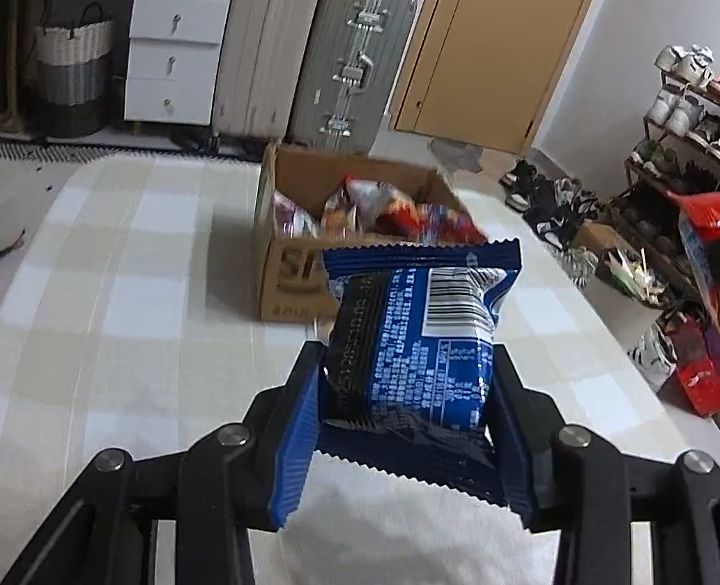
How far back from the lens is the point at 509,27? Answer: 186.6 centimeters
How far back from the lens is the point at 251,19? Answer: 123.0 centimeters
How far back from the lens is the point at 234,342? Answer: 38.2 centimeters
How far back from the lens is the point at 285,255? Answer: 38.2 centimeters
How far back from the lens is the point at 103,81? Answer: 129.2 centimeters
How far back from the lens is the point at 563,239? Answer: 157.7 centimeters
